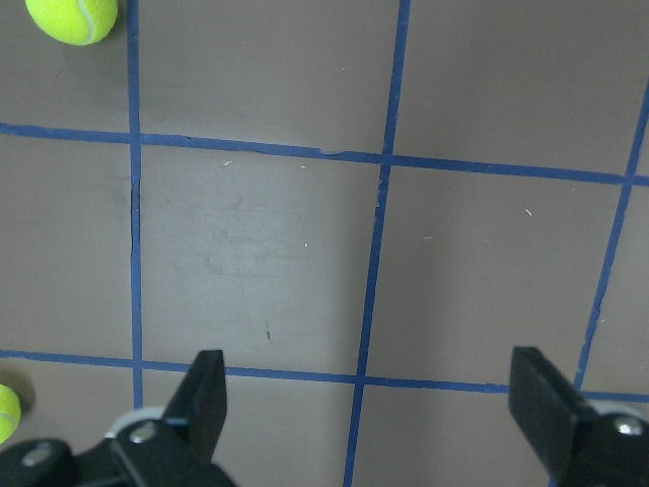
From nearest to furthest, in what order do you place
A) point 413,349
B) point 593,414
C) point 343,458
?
point 593,414 → point 413,349 → point 343,458

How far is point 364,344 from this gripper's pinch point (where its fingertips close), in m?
0.35

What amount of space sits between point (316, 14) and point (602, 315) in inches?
16.31

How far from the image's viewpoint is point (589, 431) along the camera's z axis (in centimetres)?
9.7

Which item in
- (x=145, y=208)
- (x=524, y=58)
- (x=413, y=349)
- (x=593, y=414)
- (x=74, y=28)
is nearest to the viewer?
(x=593, y=414)

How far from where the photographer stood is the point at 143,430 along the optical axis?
9.8cm

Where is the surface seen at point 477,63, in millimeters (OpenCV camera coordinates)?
(131, -162, 430)

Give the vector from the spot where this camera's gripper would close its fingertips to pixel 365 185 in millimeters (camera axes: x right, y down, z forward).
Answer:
(20, -93, 298)

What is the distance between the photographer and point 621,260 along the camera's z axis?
482 mm

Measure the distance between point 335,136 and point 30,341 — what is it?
380 mm

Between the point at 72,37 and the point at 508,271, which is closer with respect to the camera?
the point at 72,37

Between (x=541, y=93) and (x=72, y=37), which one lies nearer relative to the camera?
(x=72, y=37)

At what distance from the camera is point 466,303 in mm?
491

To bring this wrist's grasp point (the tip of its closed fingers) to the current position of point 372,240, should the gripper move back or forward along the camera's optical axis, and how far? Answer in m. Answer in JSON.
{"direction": "forward", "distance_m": 0.313}

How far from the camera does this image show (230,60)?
42.6cm

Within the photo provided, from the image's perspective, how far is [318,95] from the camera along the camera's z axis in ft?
1.43

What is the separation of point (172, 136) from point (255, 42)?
114mm

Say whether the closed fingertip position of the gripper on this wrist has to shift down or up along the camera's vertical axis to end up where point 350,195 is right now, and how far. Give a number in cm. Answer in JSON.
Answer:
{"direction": "up", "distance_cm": 8.4}

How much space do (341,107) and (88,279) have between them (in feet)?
1.00

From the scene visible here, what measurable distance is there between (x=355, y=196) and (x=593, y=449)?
382 mm

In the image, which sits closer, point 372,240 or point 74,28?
point 74,28

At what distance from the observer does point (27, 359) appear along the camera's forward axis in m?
0.50

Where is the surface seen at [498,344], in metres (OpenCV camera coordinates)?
(0.176, 0.109, 0.504)

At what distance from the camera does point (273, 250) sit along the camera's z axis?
472 mm

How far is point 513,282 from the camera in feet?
1.59

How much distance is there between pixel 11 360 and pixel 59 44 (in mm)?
326

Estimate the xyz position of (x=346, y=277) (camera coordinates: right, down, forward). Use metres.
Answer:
(0.014, 0.036, 0.481)
